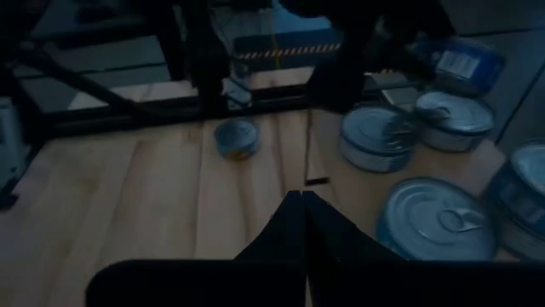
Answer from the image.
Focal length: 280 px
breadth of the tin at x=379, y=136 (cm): 8
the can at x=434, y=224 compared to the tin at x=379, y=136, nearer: can
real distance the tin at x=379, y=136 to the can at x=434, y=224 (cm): 11
